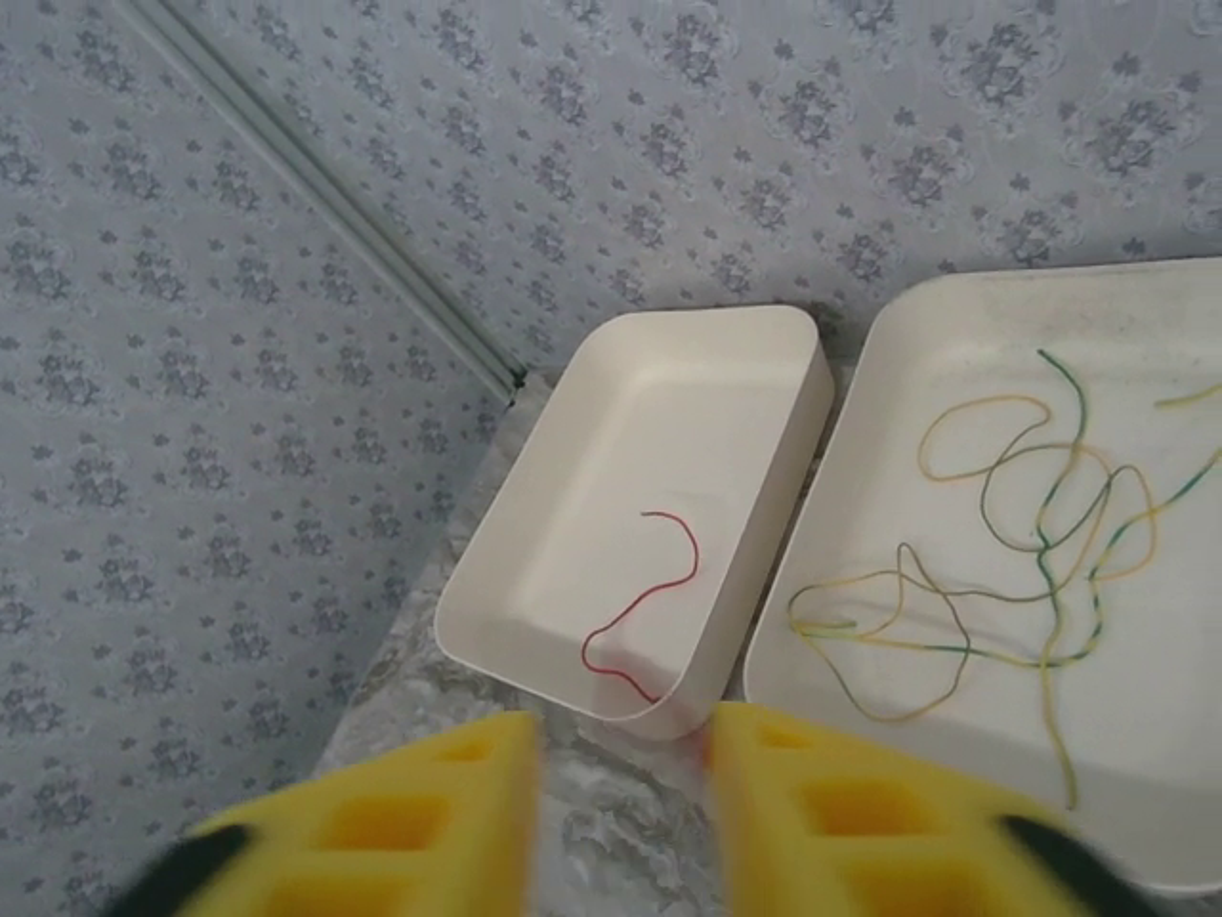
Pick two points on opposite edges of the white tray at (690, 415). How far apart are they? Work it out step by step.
Physical size ~ 35.9 cm
Edges: (559, 701), (715, 311)
Apparent size = sqrt((715 - 559)**2 + (701 - 311)**2) = 420 px
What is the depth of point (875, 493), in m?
0.553
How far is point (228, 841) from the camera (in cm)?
6.3
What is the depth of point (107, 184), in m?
0.613
